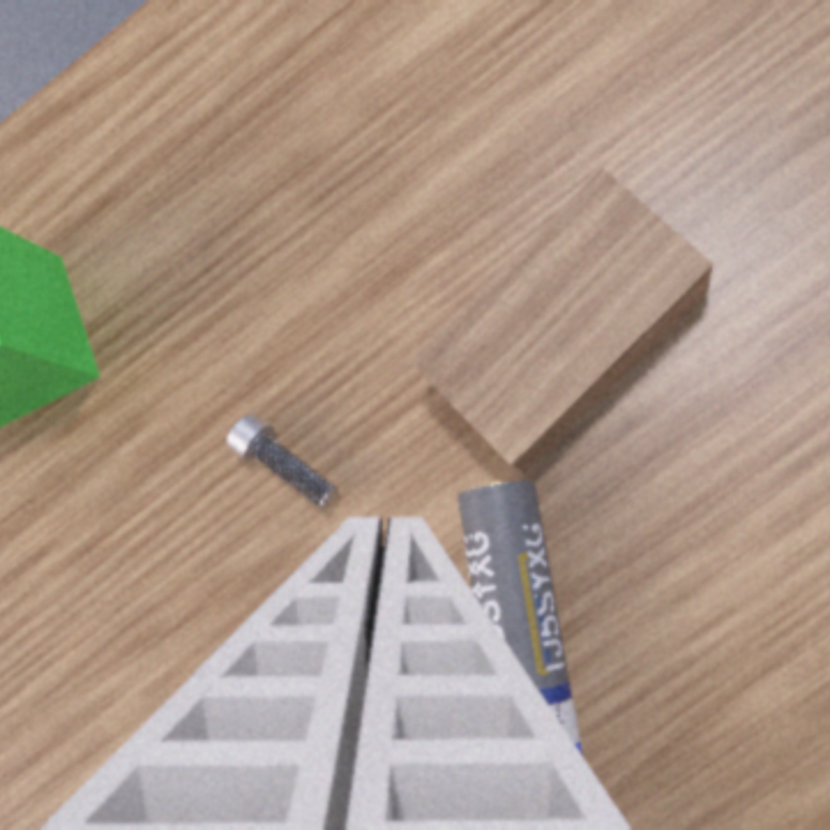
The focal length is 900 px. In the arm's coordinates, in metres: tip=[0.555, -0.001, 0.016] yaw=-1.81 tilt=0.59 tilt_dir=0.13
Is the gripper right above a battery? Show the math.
Battery: at (519, 586)
Where the gripper would land: (476, 551)
Offset right in the picture ≈ 0.011 m
Offset up in the picture ≈ -0.009 m
Picture right, in the arm's axes = (cos(yaw), sin(yaw)) = (cos(-1.81), sin(-1.81)) = (-0.237, -0.972)
Picture up, in the arm's axes = (-sin(yaw), cos(yaw)) = (0.972, -0.237)
Move = offset right × picture right + offset up × picture up = 0.011 × (-0.237, -0.972) + (-0.009) × (0.972, -0.237) = (-0.011, -0.009) m
Goal = tip + move = (0.555, -0.001) + (-0.011, -0.009) = (0.544, -0.010) m
Distance to move = √((-0.011)² + (-0.009)²) = 0.014 m
Lined up (within 0.02 m)? 0.014 < 0.02, so yes
